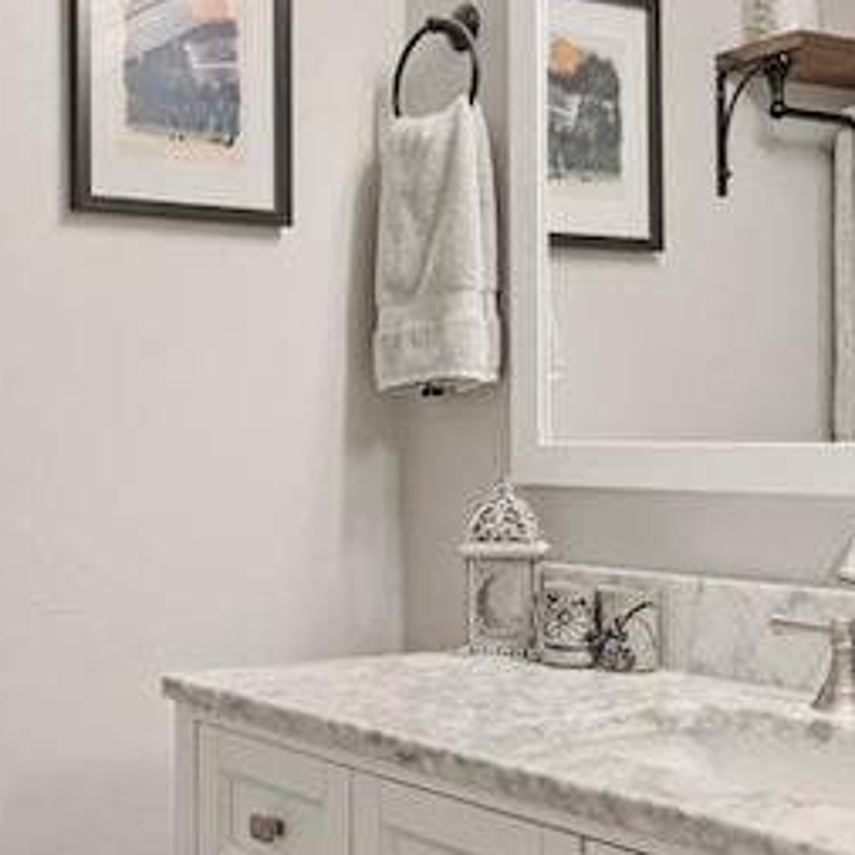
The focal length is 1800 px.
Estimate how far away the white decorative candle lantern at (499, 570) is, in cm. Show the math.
Opposite edges: (512, 482), (488, 656)
Actual span ≈ 23.0 cm
Span in pixels = √((512 − 488)² + (656 − 482)²) = 176 px
Depth = focal length × actual span / span in pixels = 1800 × 23.0 / 176 = 235.2 cm
